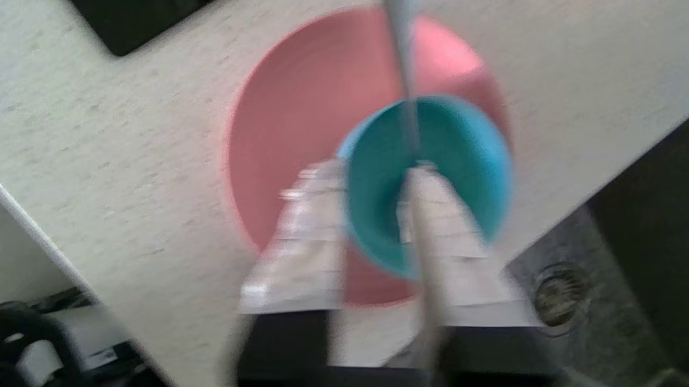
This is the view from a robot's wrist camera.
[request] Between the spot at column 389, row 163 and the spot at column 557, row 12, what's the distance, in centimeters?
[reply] 19.3 centimeters
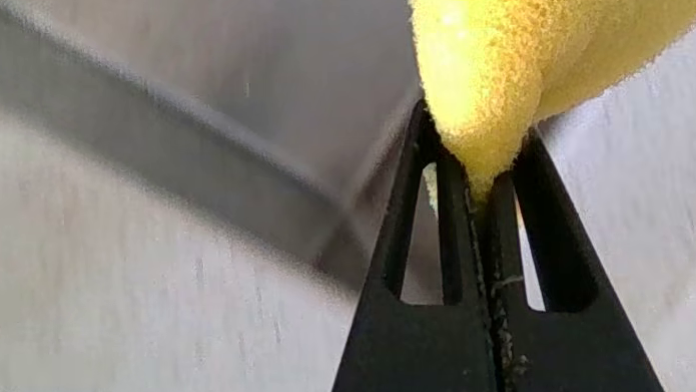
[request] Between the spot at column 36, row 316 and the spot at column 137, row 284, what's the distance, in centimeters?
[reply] 4.1 centimeters
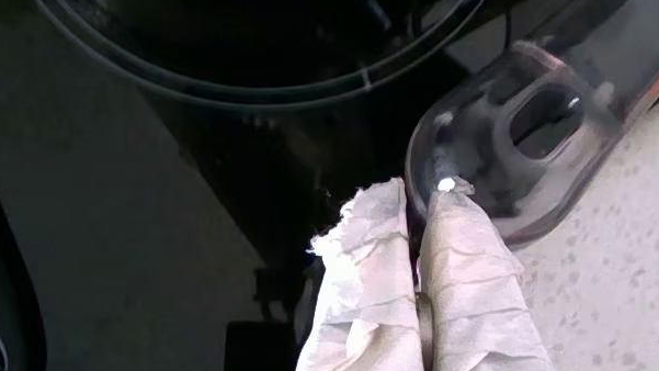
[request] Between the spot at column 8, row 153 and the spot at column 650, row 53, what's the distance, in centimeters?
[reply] 19.8 centimeters
